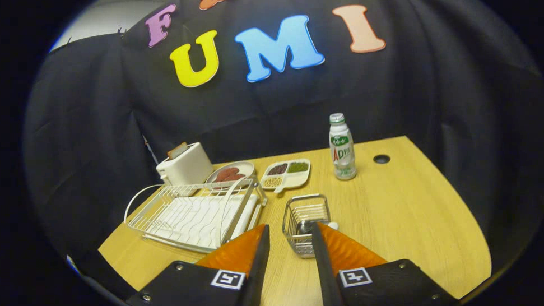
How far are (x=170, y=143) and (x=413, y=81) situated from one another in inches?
51.89

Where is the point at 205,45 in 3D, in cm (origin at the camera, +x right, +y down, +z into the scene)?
(-34.3, -59.3, 70.6)

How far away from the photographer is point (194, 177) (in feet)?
2.18

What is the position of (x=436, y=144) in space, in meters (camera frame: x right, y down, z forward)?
(0.758, -0.046, 0.597)

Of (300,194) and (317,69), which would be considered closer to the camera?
(300,194)

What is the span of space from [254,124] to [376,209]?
2.145ft

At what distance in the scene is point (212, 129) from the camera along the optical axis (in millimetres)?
889

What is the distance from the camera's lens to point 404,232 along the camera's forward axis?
0.24 metres

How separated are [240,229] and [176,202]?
1.127ft

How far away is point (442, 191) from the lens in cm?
27.6

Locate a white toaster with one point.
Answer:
(185, 165)

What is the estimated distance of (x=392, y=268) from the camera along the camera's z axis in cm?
5.6

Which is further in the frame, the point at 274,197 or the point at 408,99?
the point at 408,99

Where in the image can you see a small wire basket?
(305, 213)

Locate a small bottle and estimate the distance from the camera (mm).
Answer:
(342, 147), 431 mm

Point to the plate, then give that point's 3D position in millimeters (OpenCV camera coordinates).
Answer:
(231,175), at (-159, 99, 690)

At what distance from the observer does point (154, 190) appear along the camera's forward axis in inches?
40.00

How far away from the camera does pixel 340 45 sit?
23.13 inches

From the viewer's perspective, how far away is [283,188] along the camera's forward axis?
0.52m

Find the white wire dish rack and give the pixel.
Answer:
(192,213)

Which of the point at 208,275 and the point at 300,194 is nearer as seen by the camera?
the point at 208,275

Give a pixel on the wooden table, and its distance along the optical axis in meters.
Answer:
(404, 213), 0.283 meters

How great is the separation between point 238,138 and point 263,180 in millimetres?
369
